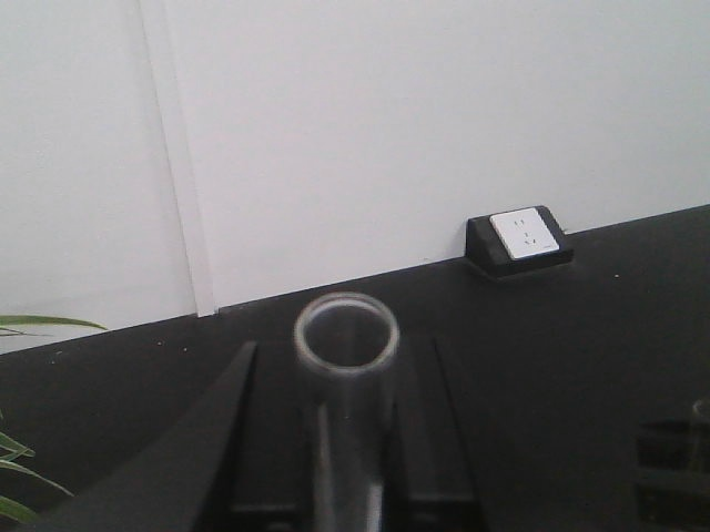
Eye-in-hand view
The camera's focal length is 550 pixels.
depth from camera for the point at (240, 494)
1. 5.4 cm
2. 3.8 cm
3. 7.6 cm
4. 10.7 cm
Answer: 3
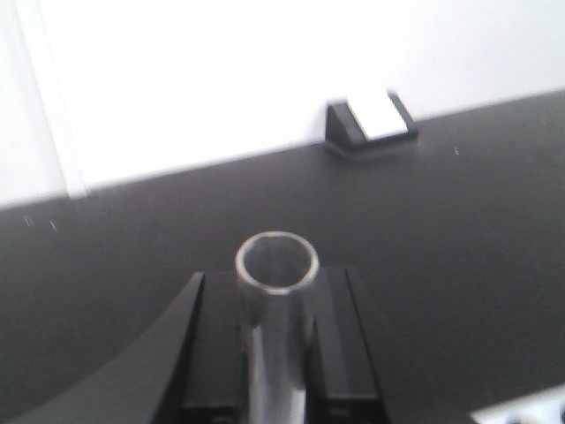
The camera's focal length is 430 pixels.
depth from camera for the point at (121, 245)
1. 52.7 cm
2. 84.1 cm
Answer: 1
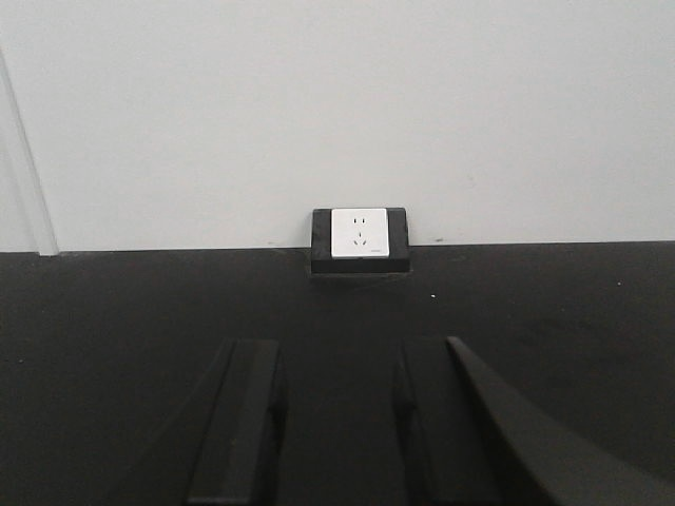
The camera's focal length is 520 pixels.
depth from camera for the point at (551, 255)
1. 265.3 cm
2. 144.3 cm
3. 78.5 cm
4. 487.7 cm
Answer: 3
